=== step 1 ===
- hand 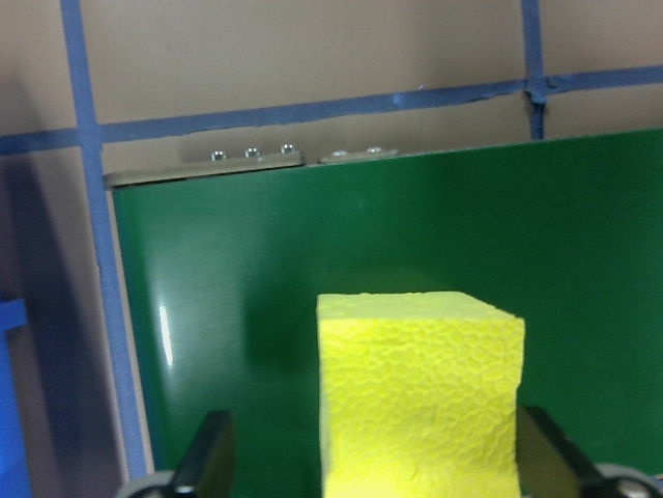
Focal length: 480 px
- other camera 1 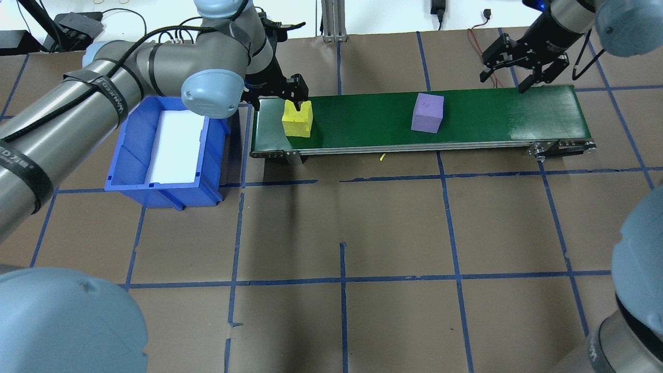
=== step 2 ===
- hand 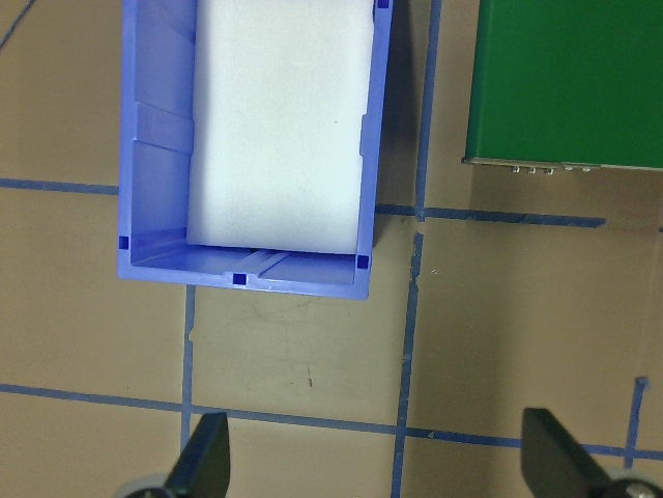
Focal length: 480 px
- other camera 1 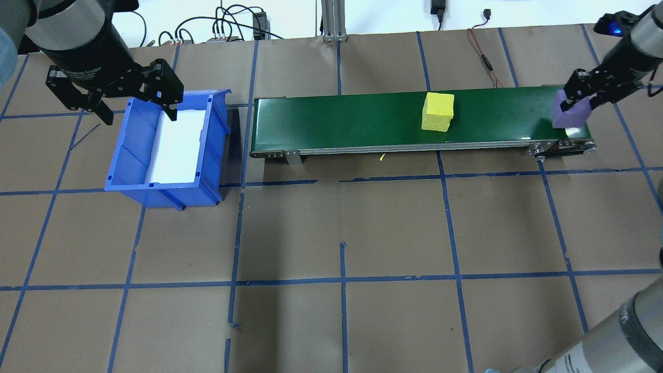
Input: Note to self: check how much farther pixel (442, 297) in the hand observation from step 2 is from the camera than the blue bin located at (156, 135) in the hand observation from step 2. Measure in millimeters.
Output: 95 mm.
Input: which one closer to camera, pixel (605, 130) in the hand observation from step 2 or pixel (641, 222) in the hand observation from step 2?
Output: Pixel (605, 130) in the hand observation from step 2.
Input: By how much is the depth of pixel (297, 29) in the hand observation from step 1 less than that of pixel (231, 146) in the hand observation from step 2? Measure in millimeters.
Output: 216 mm.
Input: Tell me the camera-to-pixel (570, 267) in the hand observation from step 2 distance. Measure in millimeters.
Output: 486 mm.
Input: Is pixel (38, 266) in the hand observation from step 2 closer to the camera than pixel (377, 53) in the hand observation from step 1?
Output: No.
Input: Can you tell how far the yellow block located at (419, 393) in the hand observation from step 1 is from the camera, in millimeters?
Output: 142 mm.
